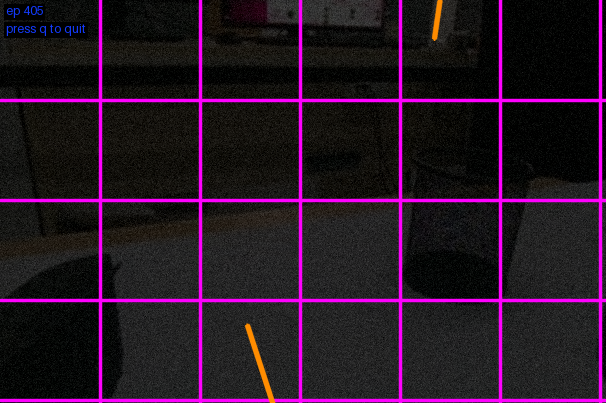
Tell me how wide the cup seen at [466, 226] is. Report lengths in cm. 7.8 cm
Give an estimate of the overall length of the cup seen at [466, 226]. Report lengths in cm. 12.6 cm
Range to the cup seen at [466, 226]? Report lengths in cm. 35.6 cm
